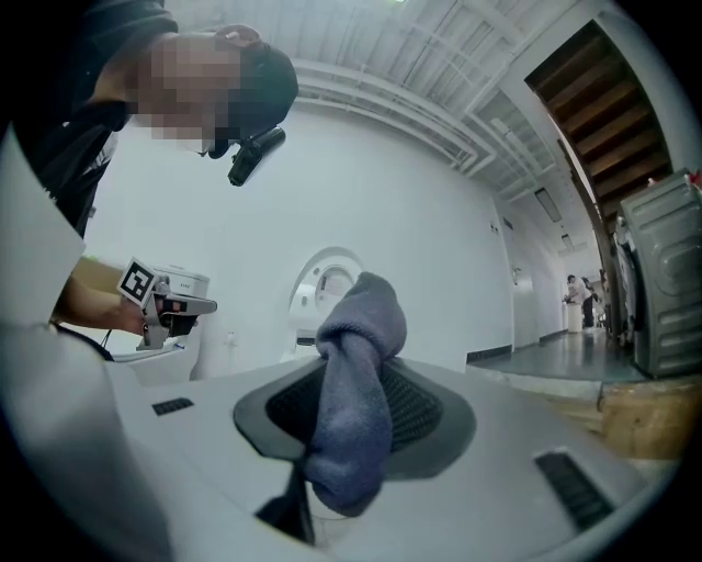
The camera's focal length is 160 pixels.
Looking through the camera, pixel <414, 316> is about 1.055 m away.
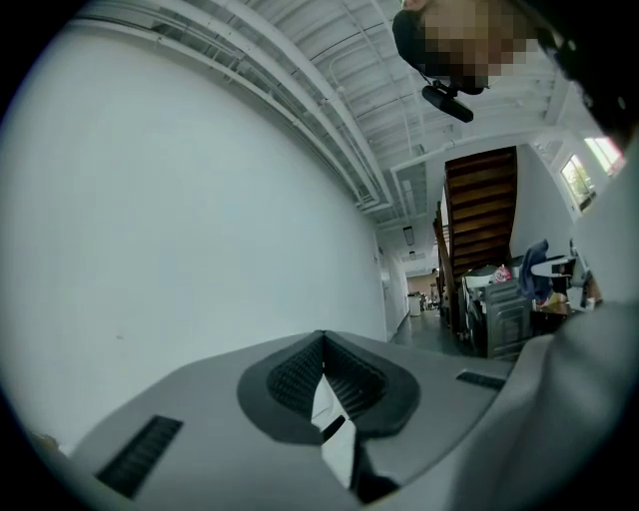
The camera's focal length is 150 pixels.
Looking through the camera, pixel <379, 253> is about 2.721 m away.
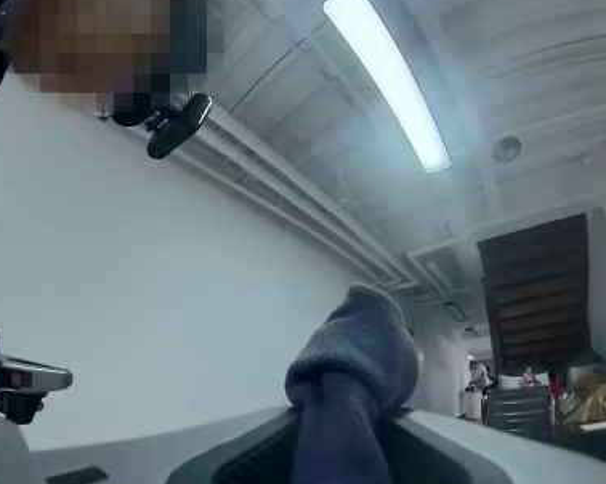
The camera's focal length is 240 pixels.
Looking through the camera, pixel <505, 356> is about 2.486 m away.
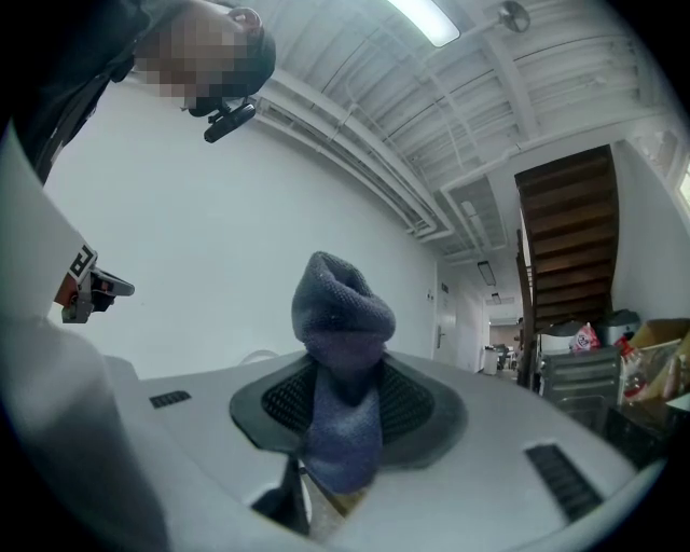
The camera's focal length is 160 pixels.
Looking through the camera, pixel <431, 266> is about 2.249 m away.
